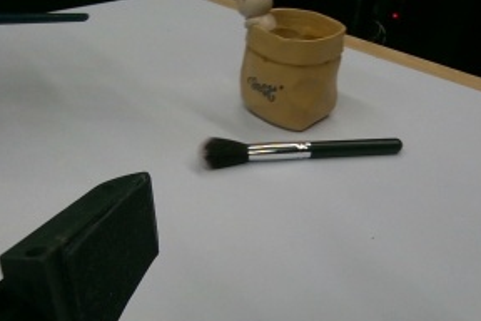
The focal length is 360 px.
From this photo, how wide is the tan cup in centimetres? About 7.6 centimeters
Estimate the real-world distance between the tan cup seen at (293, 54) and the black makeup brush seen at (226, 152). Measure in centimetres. About 8.5 centimeters
